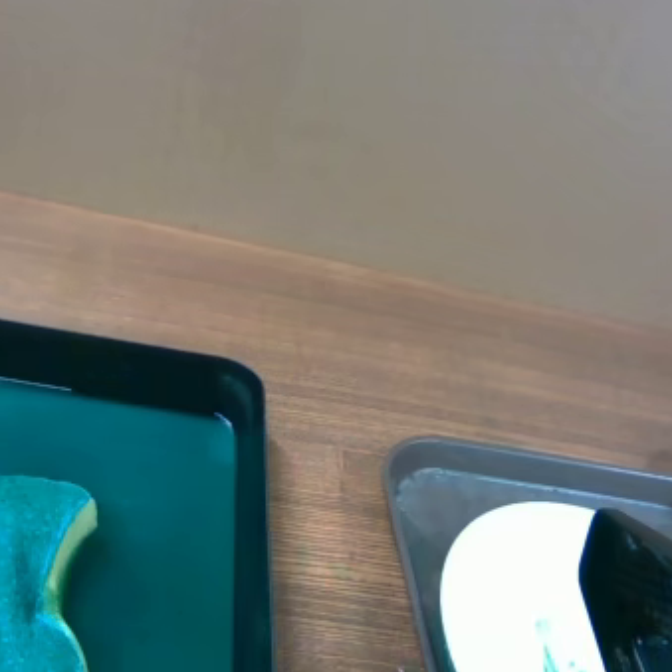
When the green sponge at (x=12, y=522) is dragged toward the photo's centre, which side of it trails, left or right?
left

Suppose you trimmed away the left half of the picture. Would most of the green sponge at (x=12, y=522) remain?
no

